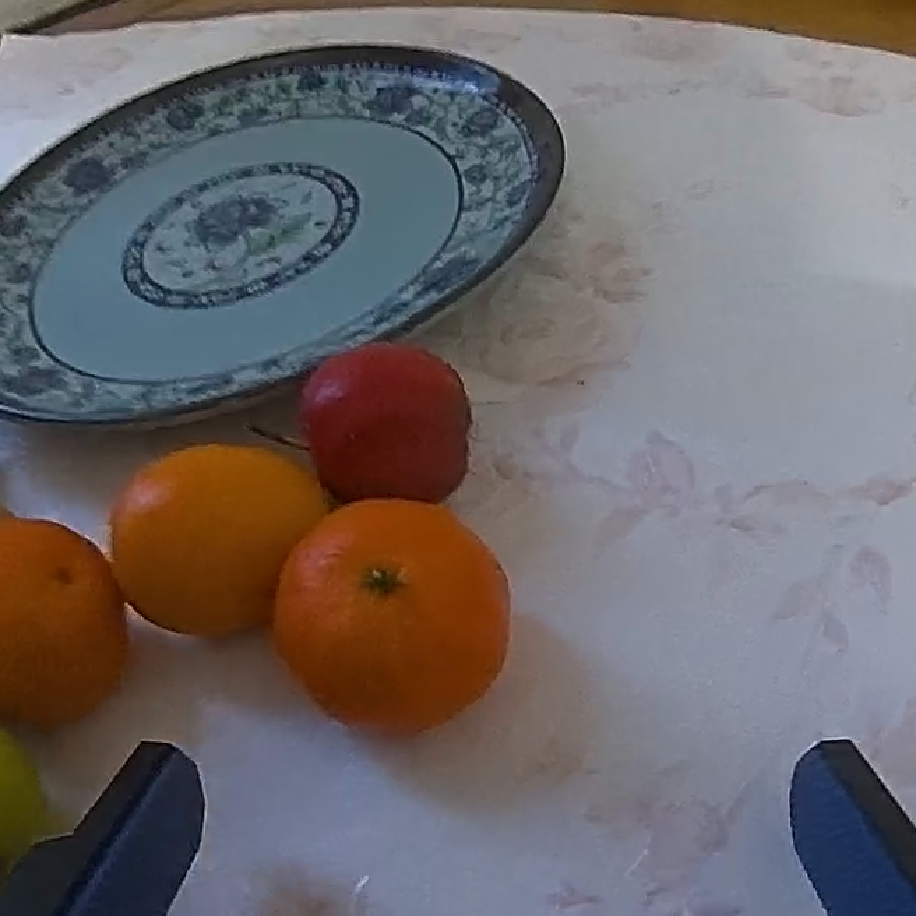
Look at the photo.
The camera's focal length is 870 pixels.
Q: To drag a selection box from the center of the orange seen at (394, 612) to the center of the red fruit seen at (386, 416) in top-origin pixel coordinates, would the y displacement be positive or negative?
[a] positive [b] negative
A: [b]
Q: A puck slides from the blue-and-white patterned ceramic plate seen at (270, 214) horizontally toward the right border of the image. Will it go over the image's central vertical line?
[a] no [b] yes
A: [b]
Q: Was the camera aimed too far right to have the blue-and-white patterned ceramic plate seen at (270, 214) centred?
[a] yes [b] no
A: [a]
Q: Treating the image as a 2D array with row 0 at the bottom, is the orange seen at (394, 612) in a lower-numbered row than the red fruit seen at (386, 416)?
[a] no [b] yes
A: [b]
